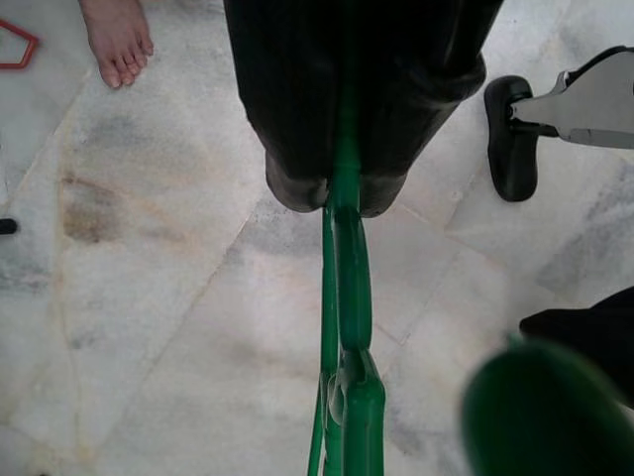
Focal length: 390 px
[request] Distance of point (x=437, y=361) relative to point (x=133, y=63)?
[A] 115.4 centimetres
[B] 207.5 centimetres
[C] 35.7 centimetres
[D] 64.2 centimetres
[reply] D
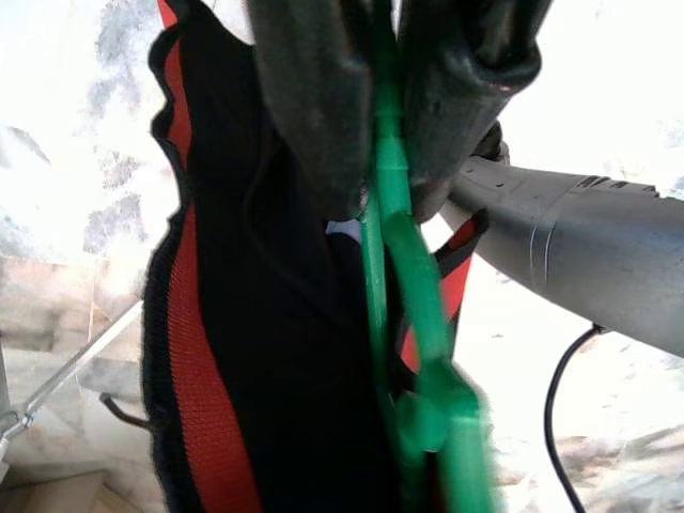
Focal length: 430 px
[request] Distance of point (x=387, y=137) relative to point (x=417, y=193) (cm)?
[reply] 1.3 centimetres
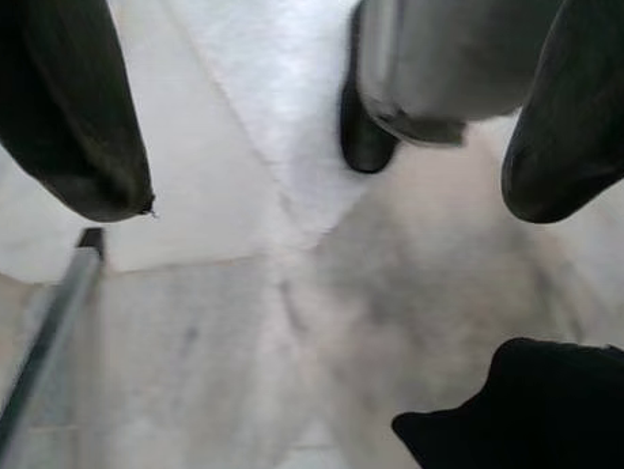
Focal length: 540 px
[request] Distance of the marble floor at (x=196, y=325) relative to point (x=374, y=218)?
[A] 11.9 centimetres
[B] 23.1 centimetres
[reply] B
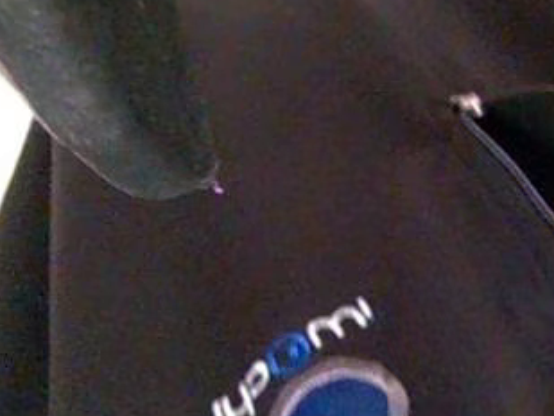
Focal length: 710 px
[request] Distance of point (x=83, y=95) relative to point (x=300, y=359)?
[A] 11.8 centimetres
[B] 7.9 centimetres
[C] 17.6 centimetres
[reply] C
